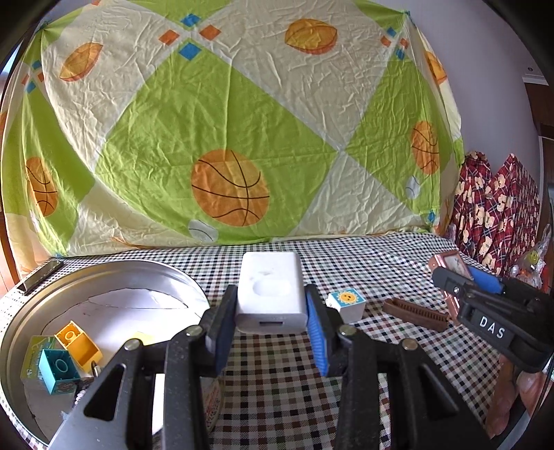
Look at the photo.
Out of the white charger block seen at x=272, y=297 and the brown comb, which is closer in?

The white charger block.

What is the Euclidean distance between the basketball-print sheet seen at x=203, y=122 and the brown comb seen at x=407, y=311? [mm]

454 mm.

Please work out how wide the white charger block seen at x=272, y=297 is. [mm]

35 mm.

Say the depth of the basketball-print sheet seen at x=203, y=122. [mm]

346 mm.

